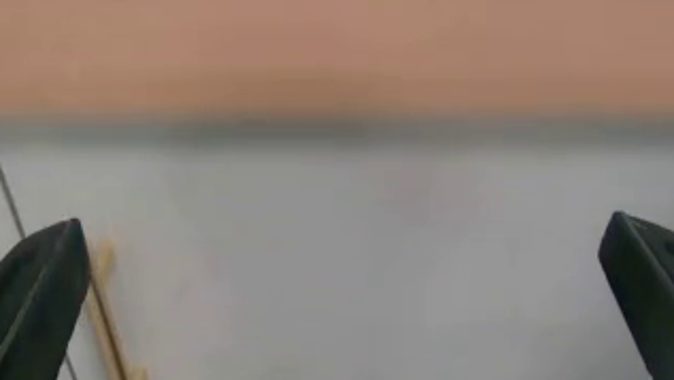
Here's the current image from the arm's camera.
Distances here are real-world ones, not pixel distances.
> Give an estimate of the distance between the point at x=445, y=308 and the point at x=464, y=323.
1.6 cm.
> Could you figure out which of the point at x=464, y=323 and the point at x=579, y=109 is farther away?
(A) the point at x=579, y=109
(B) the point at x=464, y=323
(B) the point at x=464, y=323
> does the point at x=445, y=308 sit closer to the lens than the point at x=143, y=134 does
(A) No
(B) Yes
(A) No
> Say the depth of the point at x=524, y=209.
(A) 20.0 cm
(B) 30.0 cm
(B) 30.0 cm
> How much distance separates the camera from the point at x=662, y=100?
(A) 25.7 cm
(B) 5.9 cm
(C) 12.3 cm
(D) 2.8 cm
(A) 25.7 cm
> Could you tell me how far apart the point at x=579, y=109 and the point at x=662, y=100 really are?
2.9 cm.
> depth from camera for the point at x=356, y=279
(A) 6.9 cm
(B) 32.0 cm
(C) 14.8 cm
(B) 32.0 cm
